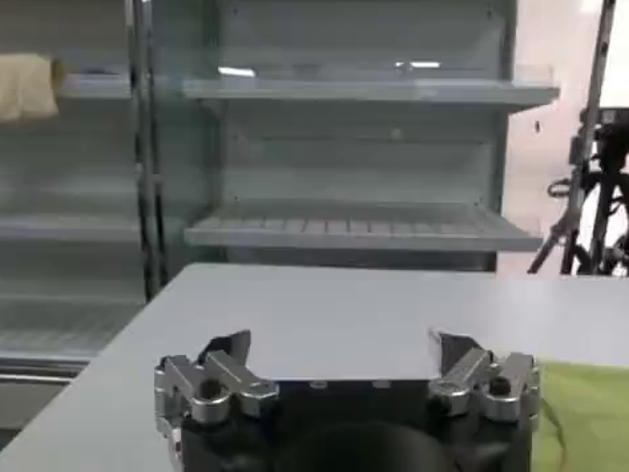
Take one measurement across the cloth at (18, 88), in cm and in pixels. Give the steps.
Actual size ≈ 15.2 cm
Edge pixels: (16, 55), (20, 120)
Size in the image = √((20 − 16)² + (120 − 55)²) = 65 px
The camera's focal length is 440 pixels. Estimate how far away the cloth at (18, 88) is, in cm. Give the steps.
Depth = focal length × actual size ÷ size in the image = 440 × 15.2 ÷ 65 = 102.9 cm
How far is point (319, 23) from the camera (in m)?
1.367
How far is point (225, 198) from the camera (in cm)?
145.1
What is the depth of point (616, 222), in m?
1.230
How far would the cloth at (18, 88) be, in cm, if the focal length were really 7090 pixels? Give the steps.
Depth = focal length × actual size ÷ size in the image = 7090 × 15.2 ÷ 65 = 1658.0 cm
